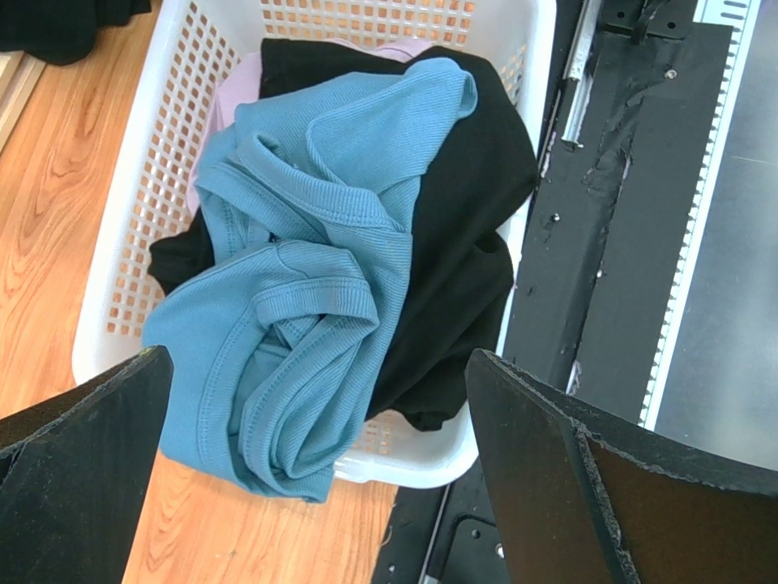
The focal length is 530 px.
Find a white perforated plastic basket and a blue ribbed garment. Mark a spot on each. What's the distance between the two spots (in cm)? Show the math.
White perforated plastic basket: at (211, 31), depth ≈ 41.1 cm
Blue ribbed garment: at (275, 327), depth ≈ 31.2 cm
Offset in the image plane ≈ 23.4 cm
Depth offset = 41.1 - 31.2 = 9.9 cm
Straight-line distance = √(offset in the image plane² + depth offset²) = √(23.4² + 9.9²) = 25.4 cm
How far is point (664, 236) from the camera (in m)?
0.409
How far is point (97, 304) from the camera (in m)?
0.345
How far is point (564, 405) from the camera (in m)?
0.101
